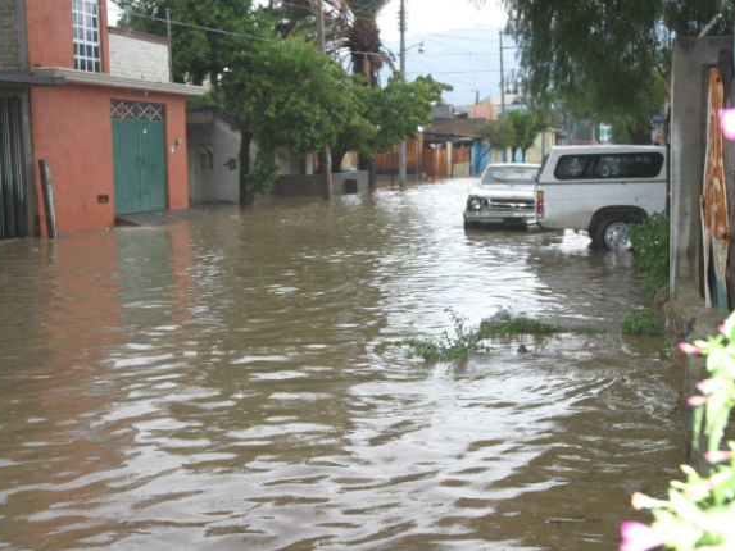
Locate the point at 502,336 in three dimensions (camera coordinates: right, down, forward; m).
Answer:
(1.34, 0.61, 9.31)

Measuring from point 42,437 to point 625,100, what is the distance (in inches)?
371

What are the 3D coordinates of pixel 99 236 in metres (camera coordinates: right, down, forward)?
(-6.05, -0.88, 21.11)

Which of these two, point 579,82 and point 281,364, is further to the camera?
point 579,82

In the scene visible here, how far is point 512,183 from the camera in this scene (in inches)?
863

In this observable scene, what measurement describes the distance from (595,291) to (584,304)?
3.56ft

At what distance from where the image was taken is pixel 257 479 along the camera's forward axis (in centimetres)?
542

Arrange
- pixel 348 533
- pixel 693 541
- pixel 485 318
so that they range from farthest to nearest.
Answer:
1. pixel 485 318
2. pixel 348 533
3. pixel 693 541

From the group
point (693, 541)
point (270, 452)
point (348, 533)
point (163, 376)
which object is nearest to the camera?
point (693, 541)

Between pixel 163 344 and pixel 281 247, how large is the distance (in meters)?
9.33

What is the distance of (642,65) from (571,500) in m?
8.77

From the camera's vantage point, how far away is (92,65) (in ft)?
76.0

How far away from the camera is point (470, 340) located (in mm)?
8800

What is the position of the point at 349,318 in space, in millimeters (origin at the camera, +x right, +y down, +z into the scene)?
(-203, 486, 10564)

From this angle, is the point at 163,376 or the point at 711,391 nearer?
the point at 711,391

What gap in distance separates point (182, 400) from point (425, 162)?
182 feet

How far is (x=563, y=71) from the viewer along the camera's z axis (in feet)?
39.5

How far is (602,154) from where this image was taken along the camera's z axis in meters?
16.7

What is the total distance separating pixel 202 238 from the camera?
67.7ft

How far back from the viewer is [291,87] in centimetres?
3001

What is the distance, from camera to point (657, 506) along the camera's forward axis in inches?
63.8

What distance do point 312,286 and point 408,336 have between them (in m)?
3.84

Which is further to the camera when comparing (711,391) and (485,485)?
(485,485)
